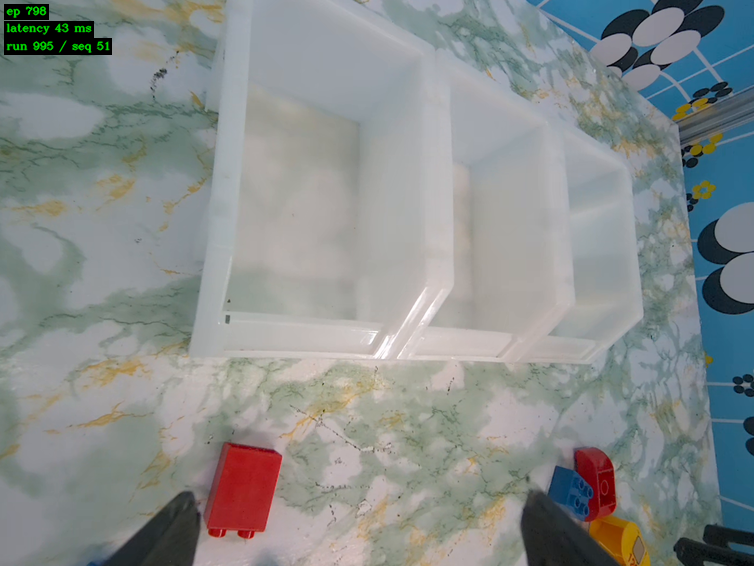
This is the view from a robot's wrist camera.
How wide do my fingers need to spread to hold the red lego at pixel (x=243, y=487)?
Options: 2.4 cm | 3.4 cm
3.4 cm

